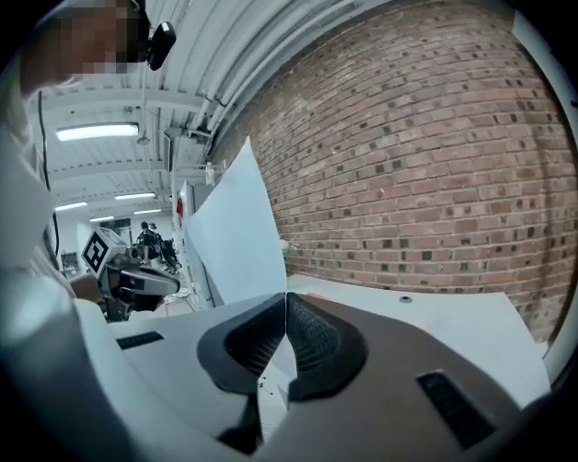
<question>distance camera the point at x=342, y=247
Use cm.</question>
<answer>Its depth is about 75.0 cm.</answer>
<question>distance camera the point at x=329, y=282
Use cm.</question>
<answer>Its depth is about 81.9 cm.</answer>
<question>distance camera the point at x=275, y=145
Use cm.</question>
<answer>Its depth is about 99.8 cm.</answer>
